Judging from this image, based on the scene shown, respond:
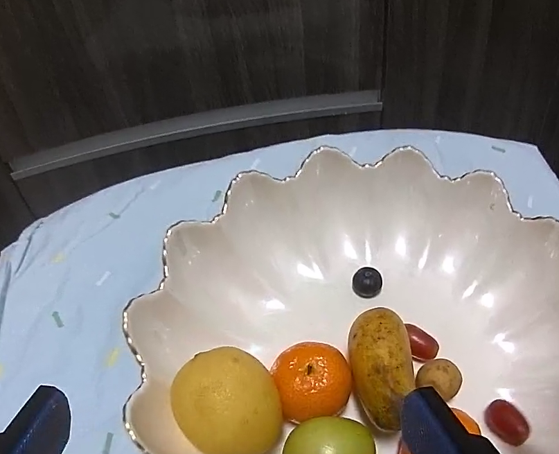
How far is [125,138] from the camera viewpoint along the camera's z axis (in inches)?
22.72

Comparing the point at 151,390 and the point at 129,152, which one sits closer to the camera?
the point at 151,390

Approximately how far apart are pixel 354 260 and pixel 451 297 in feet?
0.250

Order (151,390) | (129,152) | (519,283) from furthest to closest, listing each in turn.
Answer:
(129,152)
(519,283)
(151,390)

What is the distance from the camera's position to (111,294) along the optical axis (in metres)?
0.305

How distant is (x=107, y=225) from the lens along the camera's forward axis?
0.357m

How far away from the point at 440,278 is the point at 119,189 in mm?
300

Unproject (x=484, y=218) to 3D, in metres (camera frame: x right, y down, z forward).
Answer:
(0.147, -0.009, 0.280)

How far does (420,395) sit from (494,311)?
0.201 m

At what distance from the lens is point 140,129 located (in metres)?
0.577

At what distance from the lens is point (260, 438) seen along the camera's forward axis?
0.188 meters

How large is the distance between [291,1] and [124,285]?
40.4cm

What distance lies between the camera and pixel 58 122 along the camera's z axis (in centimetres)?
53.4

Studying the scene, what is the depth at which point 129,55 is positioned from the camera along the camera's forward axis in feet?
1.631

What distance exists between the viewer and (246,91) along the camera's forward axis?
0.572 metres

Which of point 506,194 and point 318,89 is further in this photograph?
point 318,89

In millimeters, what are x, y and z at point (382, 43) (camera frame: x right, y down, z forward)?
(148, -260, 551)

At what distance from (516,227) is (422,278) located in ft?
0.260

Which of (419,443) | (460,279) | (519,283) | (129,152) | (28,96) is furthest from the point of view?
(129,152)

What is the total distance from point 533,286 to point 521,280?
0.39 inches

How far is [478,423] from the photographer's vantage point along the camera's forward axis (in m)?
0.219

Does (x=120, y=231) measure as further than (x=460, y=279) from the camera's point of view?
Yes

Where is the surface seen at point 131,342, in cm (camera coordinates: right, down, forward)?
(-7.7, 6.0, 20.7)
